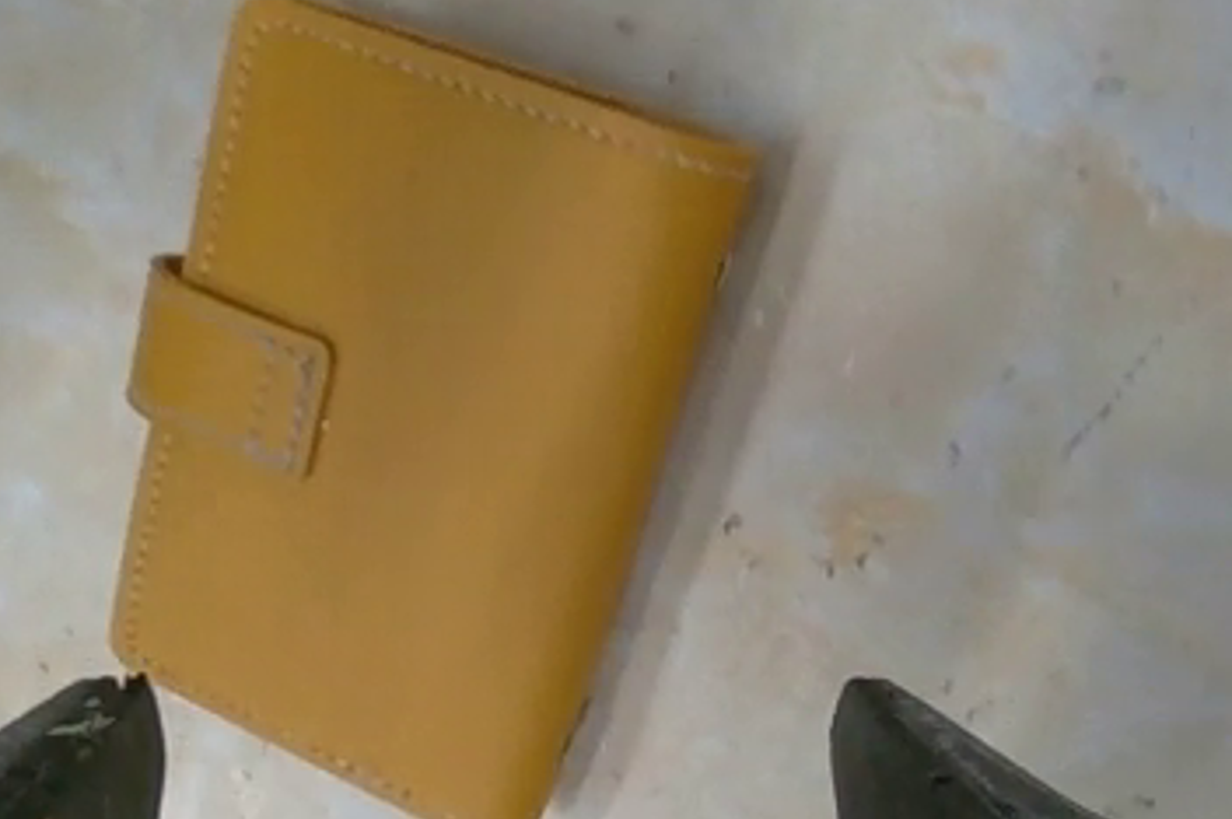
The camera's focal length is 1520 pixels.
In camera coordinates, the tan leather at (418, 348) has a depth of 0.202 m.
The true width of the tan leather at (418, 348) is 0.077 m.
